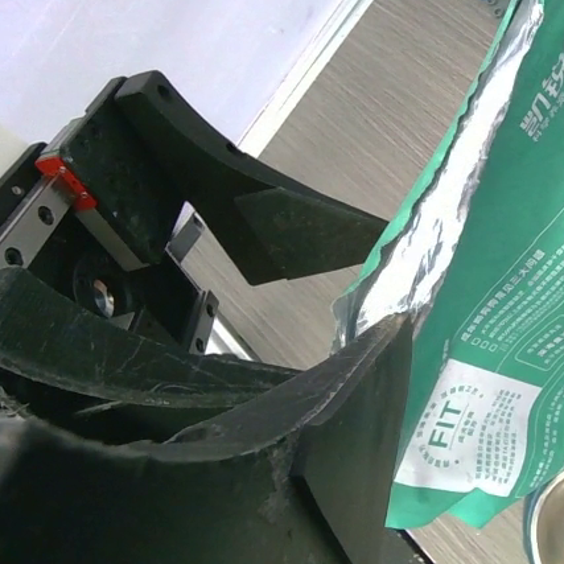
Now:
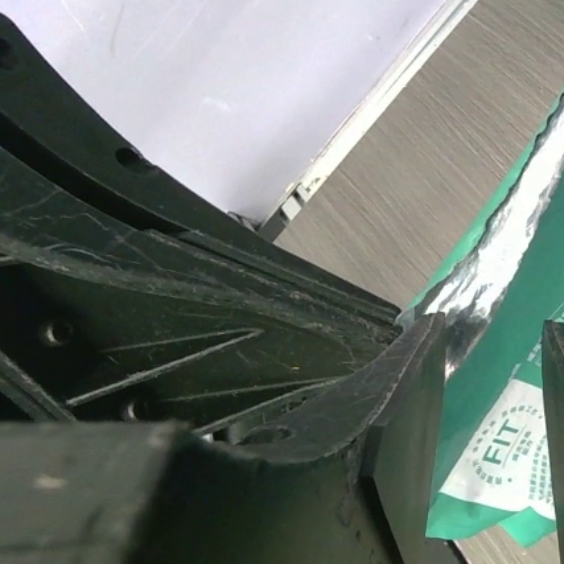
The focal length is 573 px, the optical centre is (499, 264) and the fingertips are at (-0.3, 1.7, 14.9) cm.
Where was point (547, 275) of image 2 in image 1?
[480, 256]
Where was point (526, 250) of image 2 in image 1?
[460, 233]
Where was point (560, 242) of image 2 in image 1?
[490, 222]
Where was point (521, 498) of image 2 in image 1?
[468, 479]
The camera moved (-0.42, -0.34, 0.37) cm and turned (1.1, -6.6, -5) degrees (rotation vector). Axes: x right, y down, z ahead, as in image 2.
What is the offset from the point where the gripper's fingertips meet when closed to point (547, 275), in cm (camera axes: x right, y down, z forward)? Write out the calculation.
Same point in image 1: (480, 256)
Lens distortion: small
Without the rotation = (480, 256) rotated by (-1.1, 6.6, 5) degrees = (546, 268)
Parallax in y = 268 − 275 = -7 px, too small to triangulate
Depth ≈ 17.0 cm
Right of the camera = (x − centre x) × depth / focal length = (547 − 499) × 17.0 / 573 = 1.4 cm
Down from the camera = (y − centre y) × depth / focal length = (275 − 264) × 17.0 / 573 = 0.3 cm
Offset = (right, down, depth) − fingertips = (1.4, 0.3, 17.0) − (-0.3, 1.7, 14.9) = (1.7, -1.4, 2.1) cm
Between the fingers? no
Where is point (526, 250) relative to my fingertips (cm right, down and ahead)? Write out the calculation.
Same point in image 1: (460, 233)
Lens distortion: small
Without the rotation = (460, 233) rotated by (-1.1, 6.6, 5) degrees = (528, 244)
Parallax in y = 244 − 250 = -6 px, too small to triangulate
Depth ≈ 14.8 cm
Right of the camera = (x − centre x) × depth / focal length = (526 − 499) × 14.8 / 573 = 0.7 cm
Down from the camera = (y − centre y) × depth / focal length = (250 − 264) × 14.8 / 573 = -0.4 cm
Offset = (right, down, depth) − fingertips = (0.7, -0.4, 14.8) − (-0.3, 1.7, 14.9) = (1.0, -2.1, -0.1) cm
Between the fingers? maybe
